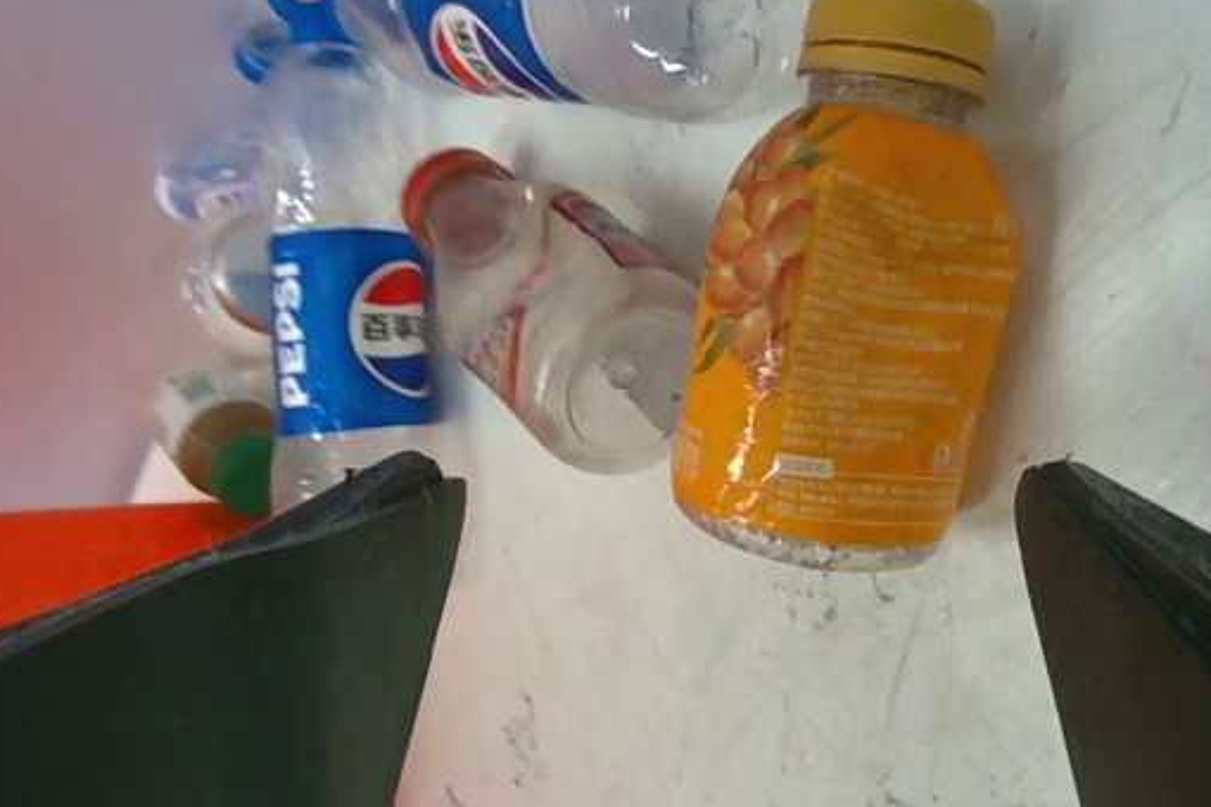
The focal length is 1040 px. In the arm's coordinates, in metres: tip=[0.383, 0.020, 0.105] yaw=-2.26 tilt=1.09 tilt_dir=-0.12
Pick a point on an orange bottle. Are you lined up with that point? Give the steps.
Orange bottle: pixel (863, 250)
Going straight down, the gripper lands at: (1079, 426)
Gap right in the image ≈ -0.020 m
Gap up in the image ≈ 0.037 m
Image right, in the arm's axes = (cos(yaw), sin(yaw)) = (cos(-2.26), sin(-2.26)) = (-0.636, -0.772)
Image up, in the arm's axes = (-sin(yaw), cos(yaw)) = (0.772, -0.636)
Move = gap right × image right + gap up × image up = -0.020 × (-0.636, -0.772) + 0.037 × (0.772, -0.636) = (0.041, -0.008) m
New position = tip + move = (0.383, 0.020) + (0.041, -0.008) = (0.424, 0.012) m
Length of the move = √(0.041² + (-0.008)²) = 0.042 m
Lined up (within 0.02 m)? 0.042 ≥ 0.02, so no
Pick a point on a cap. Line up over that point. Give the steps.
Cap: pixel (891, 29)
Going straight down, the gripper lands at: (1079, 426)
Gap right in the image ≈ -0.019 m
Gap up in the image ≈ 0.081 m
Image right, in the arm's axes = (cos(yaw), sin(yaw)) = (cos(-2.26), sin(-2.26)) = (-0.636, -0.772)
Image up, in the arm's axes = (-sin(yaw), cos(yaw)) = (0.772, -0.636)
Move = gap right × image right + gap up × image up = -0.019 × (-0.636, -0.772) + 0.081 × (0.772, -0.636) = (0.075, -0.037) m
New position = tip + move = (0.383, 0.020) + (0.075, -0.037) = (0.458, -0.017) m
Length of the move = √(0.075² + (-0.037)²) = 0.084 m
Lined up before the move (within 0.02 m)? 0.084 ≥ 0.02, so no
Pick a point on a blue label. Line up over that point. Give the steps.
Blue label: pixel (352, 380)
Going straight down, the gripper lands at: (1079, 426)
Gap right in the image ≈ -0.266 m
Gap up in the image ≈ 0.001 m
Image right, in the arm's axes = (cos(yaw), sin(yaw)) = (cos(-2.26), sin(-2.26)) = (-0.636, -0.772)
Image up, in the arm's axes = (-sin(yaw), cos(yaw)) = (0.772, -0.636)
Move = gap right × image right + gap up × image up = -0.266 × (-0.636, -0.772) + 0.001 × (0.772, -0.636) = (0.170, 0.205) m
New position = tip + move = (0.383, 0.020) + (0.170, 0.205) = (0.553, 0.225) m
Length of the move = √(0.170² + 0.205²) = 0.266 m
Lined up before the move (within 0.02 m)? 0.266 ≥ 0.02, so no
